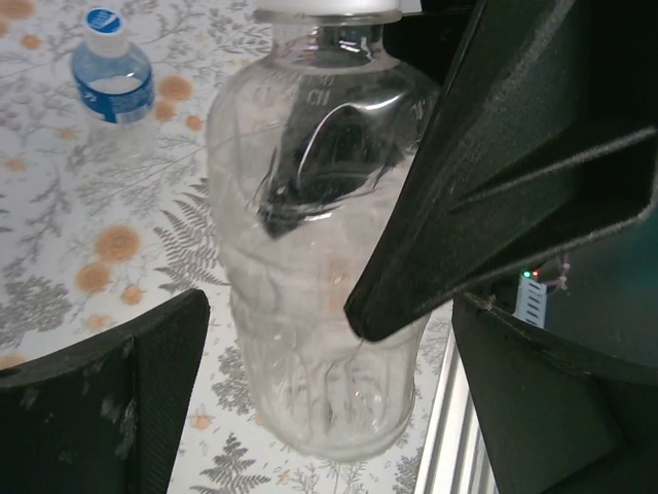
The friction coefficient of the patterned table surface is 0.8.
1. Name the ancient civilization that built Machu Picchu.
Machu Picchu was built by the Inca civilization.
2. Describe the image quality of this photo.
The photo is a little soft and grainy, but the main objects are still easy to make out.
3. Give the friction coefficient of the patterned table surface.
0.8
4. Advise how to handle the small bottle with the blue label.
Grip it gently and keep it upright.
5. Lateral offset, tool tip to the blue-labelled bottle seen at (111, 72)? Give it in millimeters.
left by 183 mm
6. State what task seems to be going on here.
The gripper seems to be grasping or handling a clear plastic bottle above a patterned table.
